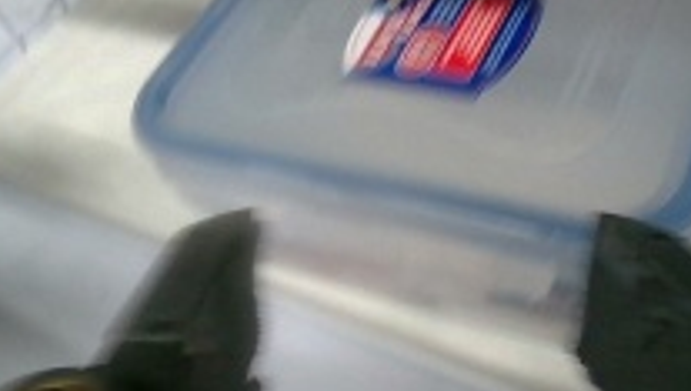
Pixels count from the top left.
How far would I have to move to get from the spot at 579,111 to the spot at 652,142 in a straight line (centimetres)?
Answer: 1.4 cm
the depth at the spot at 432,18?
[A] 27.5 cm [B] 15.7 cm [C] 48.2 cm
Answer: [B] 15.7 cm
In this photo, does the spot at 579,111 lie less than 20 cm from the point the shot was taken from?
[A] Yes [B] No
Answer: [A] Yes
what depth is the spot at 118,162 at
[A] 23.8 cm [B] 35.2 cm [C] 52.0 cm
Answer: [A] 23.8 cm
How distant is the spot at 432,18 from the spot at 338,158?
[A] 0.5 cm [B] 1.0 cm [C] 3.9 cm [D] 2.0 cm
Answer: [C] 3.9 cm
Need the farther of the spot at 315,315 and the spot at 55,235 from the camera.
[A] the spot at 315,315 [B] the spot at 55,235
Answer: [B] the spot at 55,235
